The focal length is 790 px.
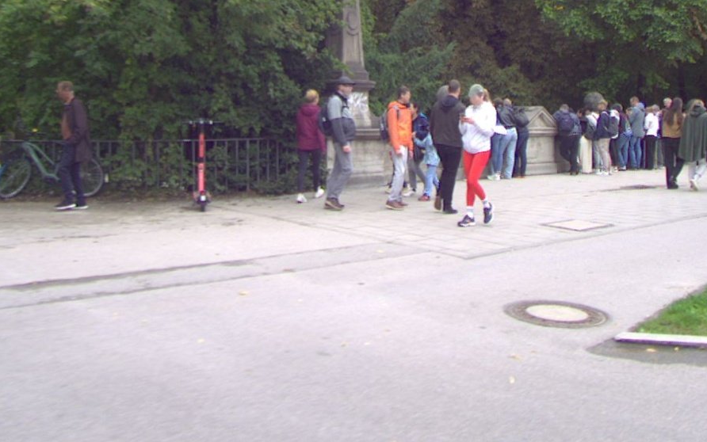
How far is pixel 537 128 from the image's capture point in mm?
18141

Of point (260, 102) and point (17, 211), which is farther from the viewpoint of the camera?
point (260, 102)

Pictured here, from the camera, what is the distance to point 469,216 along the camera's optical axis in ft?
32.6

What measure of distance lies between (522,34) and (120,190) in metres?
19.5

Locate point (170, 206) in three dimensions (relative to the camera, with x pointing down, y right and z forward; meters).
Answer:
(-0.19, -2.58, 10.99)

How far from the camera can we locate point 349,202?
11858 millimetres

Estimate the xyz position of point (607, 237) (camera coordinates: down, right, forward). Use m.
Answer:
(0.16, 2.89, 9.21)

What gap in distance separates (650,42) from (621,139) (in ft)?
18.5

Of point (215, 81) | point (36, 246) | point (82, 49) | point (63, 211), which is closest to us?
point (36, 246)

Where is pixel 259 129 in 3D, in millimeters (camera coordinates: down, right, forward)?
(-1483, -1592, 13107)

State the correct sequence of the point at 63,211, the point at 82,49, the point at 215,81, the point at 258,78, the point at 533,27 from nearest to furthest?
the point at 63,211 < the point at 82,49 < the point at 215,81 < the point at 258,78 < the point at 533,27

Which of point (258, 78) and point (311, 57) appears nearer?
point (311, 57)

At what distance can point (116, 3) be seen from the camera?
11.6 metres

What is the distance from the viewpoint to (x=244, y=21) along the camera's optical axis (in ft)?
40.2

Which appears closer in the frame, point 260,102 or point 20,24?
point 20,24

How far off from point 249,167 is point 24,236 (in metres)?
5.34

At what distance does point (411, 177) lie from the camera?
13216 millimetres

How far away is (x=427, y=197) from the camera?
12.7 metres

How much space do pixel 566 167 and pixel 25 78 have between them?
1264 cm

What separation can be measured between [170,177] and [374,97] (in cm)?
532

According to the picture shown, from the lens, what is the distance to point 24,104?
1258 centimetres

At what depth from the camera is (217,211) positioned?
10.4m

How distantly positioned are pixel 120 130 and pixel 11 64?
225cm
